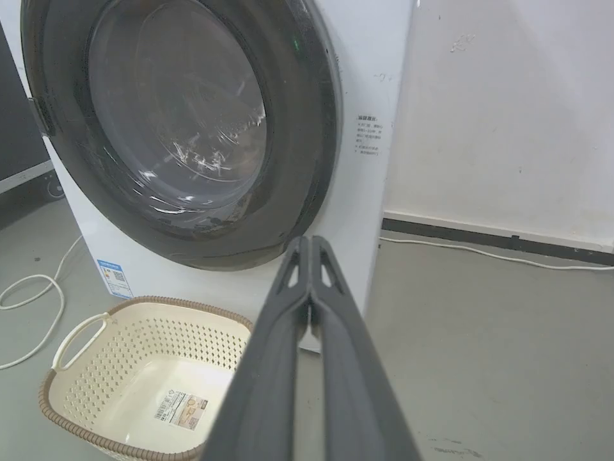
depth to the white washing machine at [368, 82] = 34.7 centimeters
cream perforated basket pixel = [86, 383]
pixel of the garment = not in view
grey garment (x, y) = grey garment not visible
